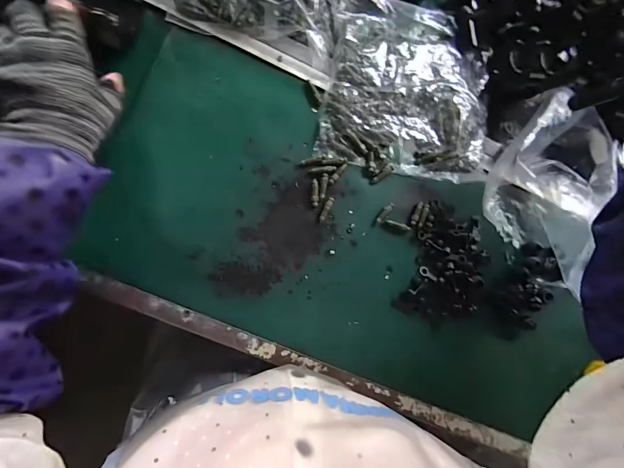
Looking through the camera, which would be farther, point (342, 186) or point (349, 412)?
point (342, 186)

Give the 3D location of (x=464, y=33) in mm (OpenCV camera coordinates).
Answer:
(178, -235, 408)

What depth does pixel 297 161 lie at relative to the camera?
1.200ft

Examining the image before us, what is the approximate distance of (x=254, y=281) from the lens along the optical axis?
13.91 inches

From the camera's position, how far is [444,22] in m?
0.42

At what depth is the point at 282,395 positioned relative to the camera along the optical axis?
10.72 inches

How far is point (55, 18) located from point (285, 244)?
262mm

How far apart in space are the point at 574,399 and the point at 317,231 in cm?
25.0

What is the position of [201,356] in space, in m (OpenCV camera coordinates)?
(-0.147, 0.163, 0.452)

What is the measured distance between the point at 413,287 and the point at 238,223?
0.659 feet

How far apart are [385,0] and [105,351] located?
584 mm

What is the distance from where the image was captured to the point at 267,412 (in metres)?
0.25

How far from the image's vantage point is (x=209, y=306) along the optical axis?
34.6 cm

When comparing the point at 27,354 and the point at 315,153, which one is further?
the point at 315,153

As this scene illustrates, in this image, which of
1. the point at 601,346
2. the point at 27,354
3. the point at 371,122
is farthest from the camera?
the point at 371,122

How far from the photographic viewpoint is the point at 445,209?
1.274ft

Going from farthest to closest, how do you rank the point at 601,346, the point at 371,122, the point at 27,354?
the point at 371,122 → the point at 601,346 → the point at 27,354

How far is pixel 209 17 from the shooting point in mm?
349

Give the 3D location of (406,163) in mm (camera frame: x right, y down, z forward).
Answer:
(105, -79, 390)

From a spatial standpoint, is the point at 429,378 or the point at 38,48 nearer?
the point at 38,48

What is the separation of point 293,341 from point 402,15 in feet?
1.29

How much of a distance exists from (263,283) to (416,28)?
1.144ft

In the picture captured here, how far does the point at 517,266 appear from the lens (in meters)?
0.40
